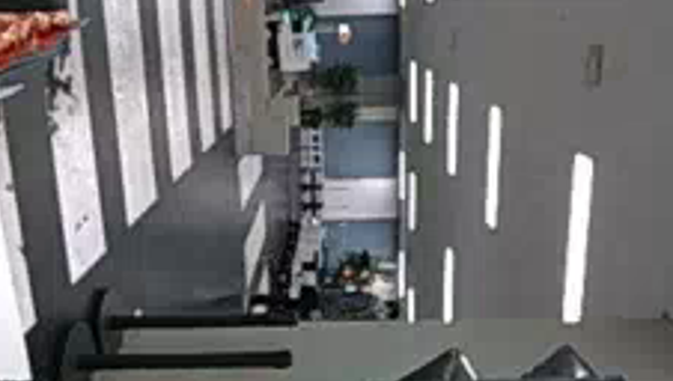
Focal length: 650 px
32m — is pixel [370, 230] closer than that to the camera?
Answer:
yes
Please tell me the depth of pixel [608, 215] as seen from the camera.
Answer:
Maybe 3.92m.
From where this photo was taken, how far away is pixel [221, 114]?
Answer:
The camera is 5.98m from pixel [221, 114].
